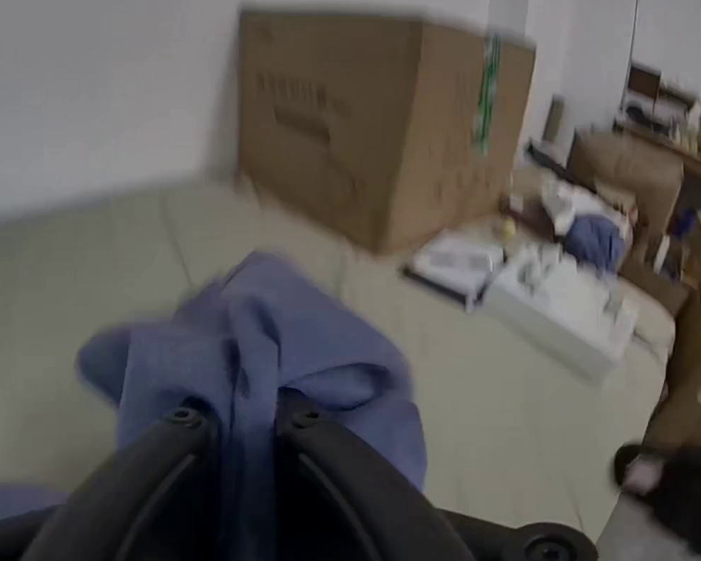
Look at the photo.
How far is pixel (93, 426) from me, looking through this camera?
Approximately 0.408 metres.

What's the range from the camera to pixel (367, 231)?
Estimated at 0.827 metres.

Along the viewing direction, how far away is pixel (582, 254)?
The camera is 0.977 metres from pixel (582, 254).

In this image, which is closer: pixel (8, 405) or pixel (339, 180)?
Pixel (8, 405) is in front.

